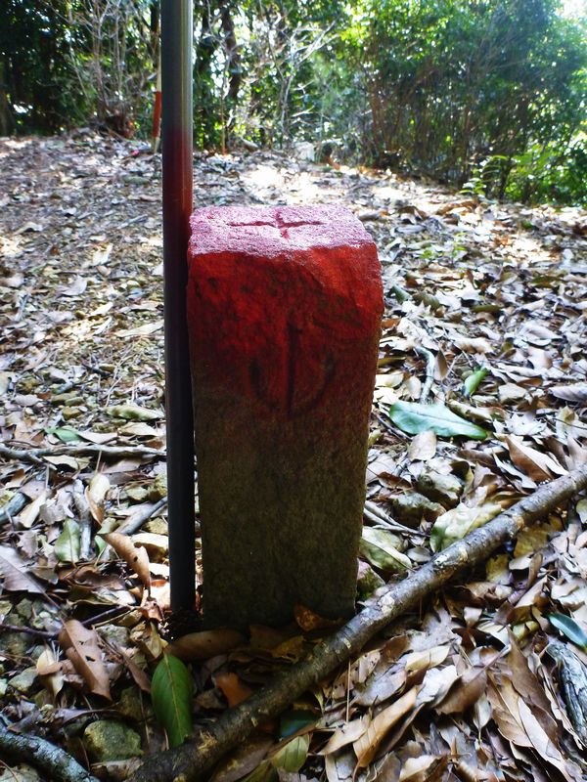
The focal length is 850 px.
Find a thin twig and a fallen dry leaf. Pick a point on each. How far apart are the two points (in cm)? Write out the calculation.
Thin twig: pixel (83, 519), depth ≈ 74.8 cm
Fallen dry leaf: pixel (131, 554), depth ≈ 69.1 cm
Offset across the image ≈ 5.7 cm
Depth offset = 74.8 - 69.1 = 5.7 cm
Total distance = √(offset across the image² + depth offset²) = √(5.7² + 5.7²) = 8.1 cm
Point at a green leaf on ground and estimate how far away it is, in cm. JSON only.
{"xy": [432, 420], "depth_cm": 85.5}
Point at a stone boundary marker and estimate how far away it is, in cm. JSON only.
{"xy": [282, 405], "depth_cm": 55.0}
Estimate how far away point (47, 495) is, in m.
0.778
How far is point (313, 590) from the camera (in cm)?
62.2
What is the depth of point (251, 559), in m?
0.602
